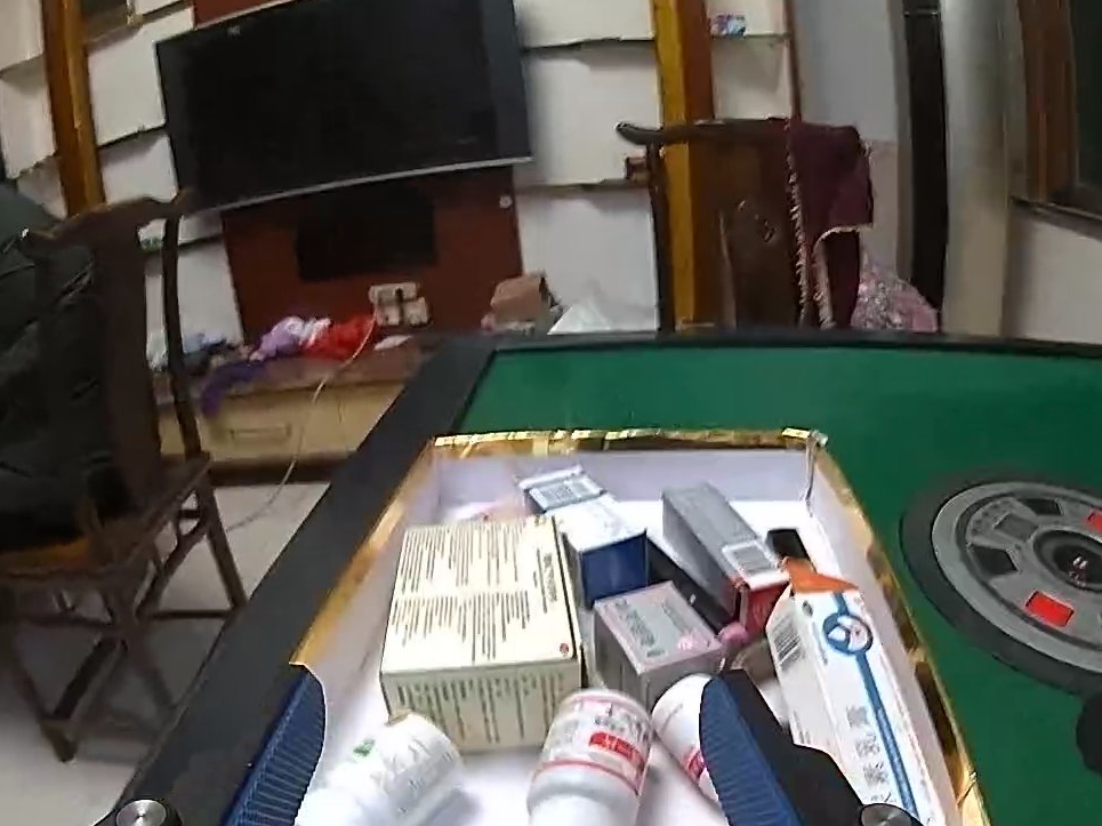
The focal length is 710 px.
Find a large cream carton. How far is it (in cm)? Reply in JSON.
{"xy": [480, 627], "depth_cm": 25.0}
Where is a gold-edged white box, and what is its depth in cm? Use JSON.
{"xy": [873, 544], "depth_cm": 27.5}
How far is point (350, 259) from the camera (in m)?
2.263
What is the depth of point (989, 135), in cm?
141.6
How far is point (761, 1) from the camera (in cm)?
162.3
